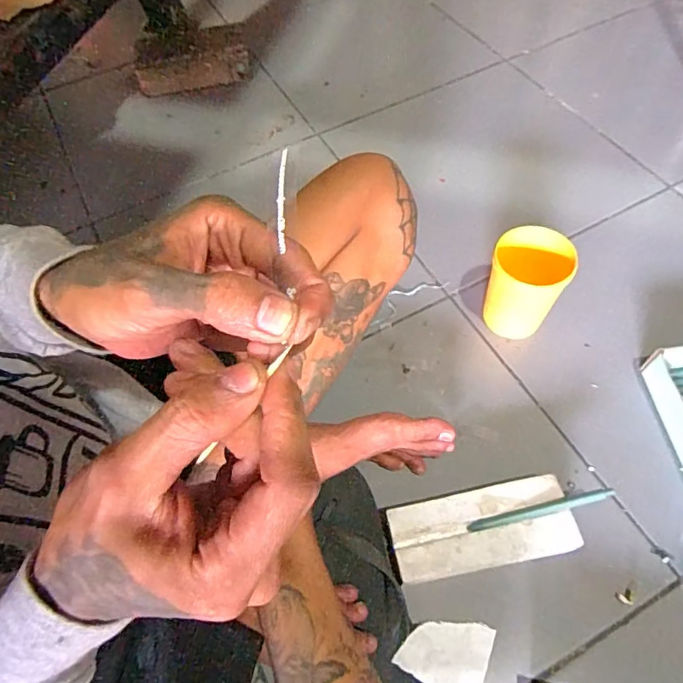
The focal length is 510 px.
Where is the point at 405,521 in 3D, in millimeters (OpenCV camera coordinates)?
(64, 180, 511)

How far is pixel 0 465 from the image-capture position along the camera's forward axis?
1.016 feet

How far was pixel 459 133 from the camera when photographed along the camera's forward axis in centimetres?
86.5

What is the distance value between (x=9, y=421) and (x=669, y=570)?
23.28 inches

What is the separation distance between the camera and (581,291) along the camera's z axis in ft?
2.272

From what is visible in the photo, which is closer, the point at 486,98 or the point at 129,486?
the point at 129,486

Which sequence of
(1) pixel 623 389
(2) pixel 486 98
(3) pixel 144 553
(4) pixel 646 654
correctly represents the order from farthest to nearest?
(2) pixel 486 98
(1) pixel 623 389
(4) pixel 646 654
(3) pixel 144 553

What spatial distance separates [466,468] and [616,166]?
1.789ft

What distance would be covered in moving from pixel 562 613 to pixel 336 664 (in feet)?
0.795

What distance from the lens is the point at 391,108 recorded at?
917 mm

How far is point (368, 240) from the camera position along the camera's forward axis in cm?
50.5

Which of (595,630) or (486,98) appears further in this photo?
(486,98)

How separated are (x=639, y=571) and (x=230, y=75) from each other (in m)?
0.983

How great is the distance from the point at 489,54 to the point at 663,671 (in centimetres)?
96.7

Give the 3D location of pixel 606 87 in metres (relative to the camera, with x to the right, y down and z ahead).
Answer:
(0.456, -0.438, 0.878)

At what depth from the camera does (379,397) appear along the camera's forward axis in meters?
0.623

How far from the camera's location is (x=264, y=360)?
0.196 meters

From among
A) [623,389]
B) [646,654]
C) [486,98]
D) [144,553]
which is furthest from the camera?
[486,98]

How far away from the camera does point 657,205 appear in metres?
0.746

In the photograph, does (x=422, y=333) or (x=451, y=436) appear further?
(x=422, y=333)

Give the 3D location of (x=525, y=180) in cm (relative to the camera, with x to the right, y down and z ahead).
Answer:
(29.0, -25.4, 80.3)

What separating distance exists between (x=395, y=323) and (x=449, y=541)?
0.940 feet

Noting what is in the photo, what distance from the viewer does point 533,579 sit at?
1.685 feet
